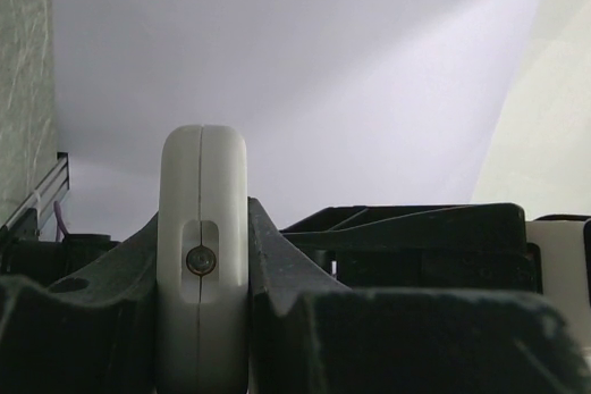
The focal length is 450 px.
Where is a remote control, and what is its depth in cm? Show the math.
Location: (202, 184)
Edge pixels: (156, 269), (247, 270)
Span in the image = sqrt((247 - 156)^2 + (270 - 269)^2) = 91 px
Physical span ≈ 1.8 cm
Distance = focal length * physical span / span in the image = 450 * 1.8 / 91 = 8.9 cm
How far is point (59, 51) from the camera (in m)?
0.741
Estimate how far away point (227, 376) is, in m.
0.080
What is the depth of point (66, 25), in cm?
72.8
